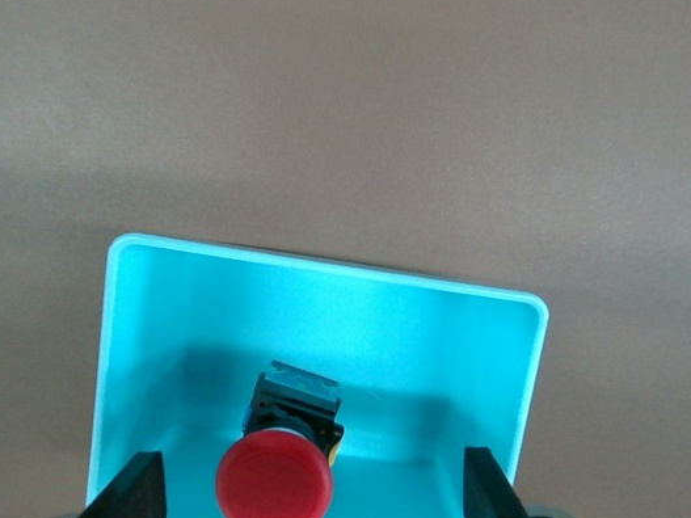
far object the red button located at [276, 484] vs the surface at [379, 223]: The surface at [379, 223]
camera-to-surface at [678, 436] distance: 243 mm
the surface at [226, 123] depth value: 223 mm
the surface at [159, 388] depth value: 216 mm
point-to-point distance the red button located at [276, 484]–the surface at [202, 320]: 94 mm
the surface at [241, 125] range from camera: 223 mm
